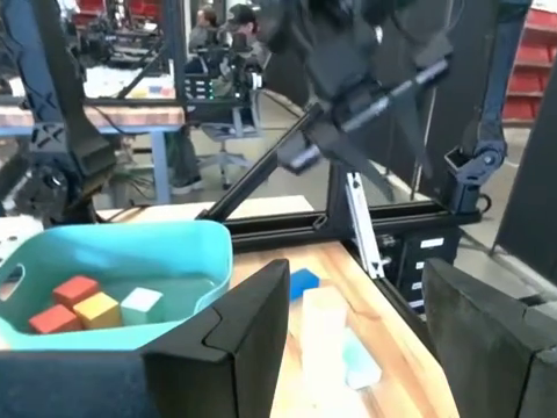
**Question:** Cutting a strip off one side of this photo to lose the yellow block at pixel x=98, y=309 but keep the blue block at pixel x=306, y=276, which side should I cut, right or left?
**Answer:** left

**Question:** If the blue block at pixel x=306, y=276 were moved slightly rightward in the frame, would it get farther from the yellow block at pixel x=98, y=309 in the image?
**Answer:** yes

